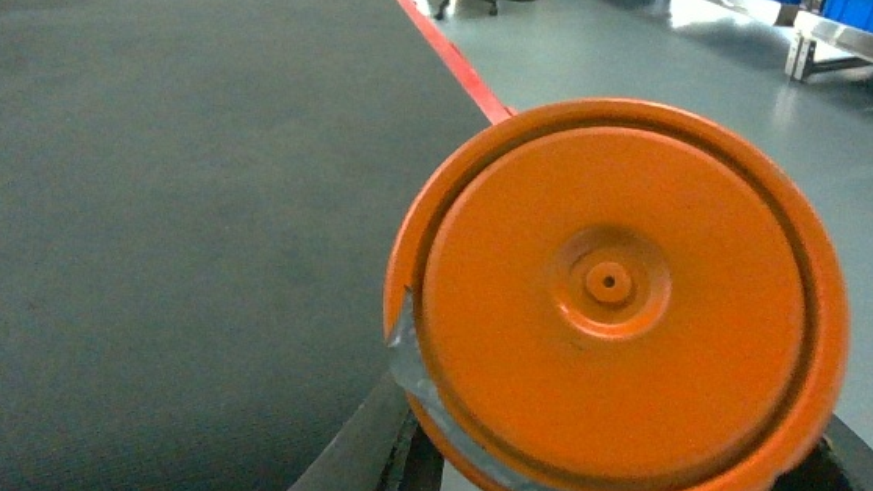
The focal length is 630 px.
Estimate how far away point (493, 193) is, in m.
0.068
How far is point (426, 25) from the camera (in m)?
1.036
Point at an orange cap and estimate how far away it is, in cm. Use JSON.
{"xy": [625, 282], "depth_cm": 6.7}
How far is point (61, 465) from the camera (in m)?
0.328
